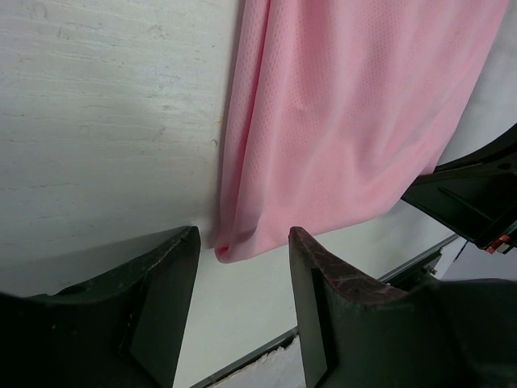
* **the pink cloth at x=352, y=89 lateral side relative to the gripper:** right
* **camera depth of the pink cloth:** 16 centimetres
